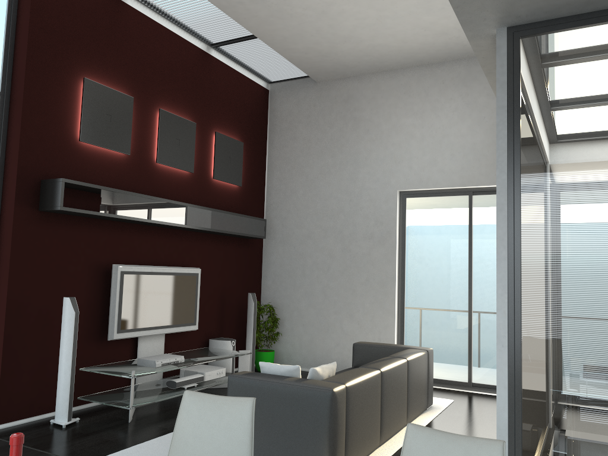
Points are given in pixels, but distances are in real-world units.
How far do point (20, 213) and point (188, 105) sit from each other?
2803 millimetres

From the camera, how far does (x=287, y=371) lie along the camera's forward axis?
4.10 m

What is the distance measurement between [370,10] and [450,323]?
4.14m

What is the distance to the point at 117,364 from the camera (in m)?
5.63

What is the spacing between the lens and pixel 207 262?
730 cm

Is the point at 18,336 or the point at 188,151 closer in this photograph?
the point at 18,336

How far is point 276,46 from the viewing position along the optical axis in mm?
7080

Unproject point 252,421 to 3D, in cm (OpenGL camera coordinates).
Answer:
(-20, -74, -201)

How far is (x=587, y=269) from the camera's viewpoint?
2.35 meters

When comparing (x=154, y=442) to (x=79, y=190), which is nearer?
(x=154, y=442)

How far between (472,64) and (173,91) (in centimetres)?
405

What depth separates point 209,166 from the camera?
7.36 m

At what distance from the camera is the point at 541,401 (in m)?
2.39

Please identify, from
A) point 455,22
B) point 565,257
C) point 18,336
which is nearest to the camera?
point 565,257

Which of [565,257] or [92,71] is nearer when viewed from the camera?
[565,257]

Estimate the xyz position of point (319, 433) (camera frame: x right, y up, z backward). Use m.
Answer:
(0.11, -1.42, -3.65)

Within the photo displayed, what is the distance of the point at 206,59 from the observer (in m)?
7.34

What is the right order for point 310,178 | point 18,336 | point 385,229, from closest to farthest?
point 18,336
point 385,229
point 310,178

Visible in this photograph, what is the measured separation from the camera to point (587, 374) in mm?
2311

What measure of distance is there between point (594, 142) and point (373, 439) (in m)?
2.94

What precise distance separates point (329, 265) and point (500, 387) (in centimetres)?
552

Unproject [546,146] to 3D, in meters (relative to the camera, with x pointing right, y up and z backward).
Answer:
(1.14, 0.38, -2.48)

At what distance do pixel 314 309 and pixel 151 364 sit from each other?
10.0 ft
